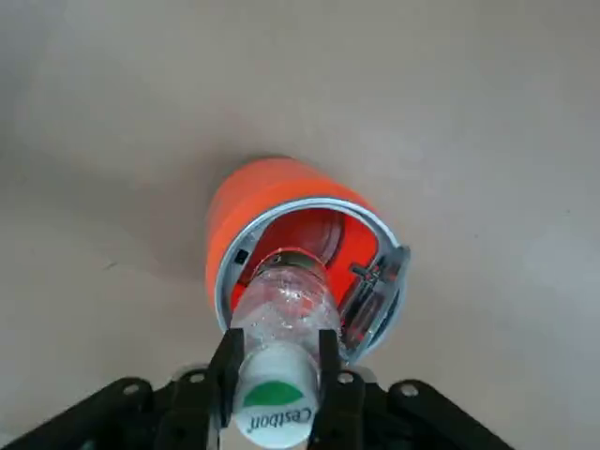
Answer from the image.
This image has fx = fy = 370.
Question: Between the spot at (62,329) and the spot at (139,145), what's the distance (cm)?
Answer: 26 cm

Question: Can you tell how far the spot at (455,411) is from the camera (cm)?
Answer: 9 cm

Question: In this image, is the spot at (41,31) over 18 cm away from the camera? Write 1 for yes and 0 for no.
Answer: 1

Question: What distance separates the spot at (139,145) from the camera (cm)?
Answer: 43 cm

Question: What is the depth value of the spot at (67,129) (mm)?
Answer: 412 mm

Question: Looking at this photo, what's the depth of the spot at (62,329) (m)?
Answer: 0.47 m

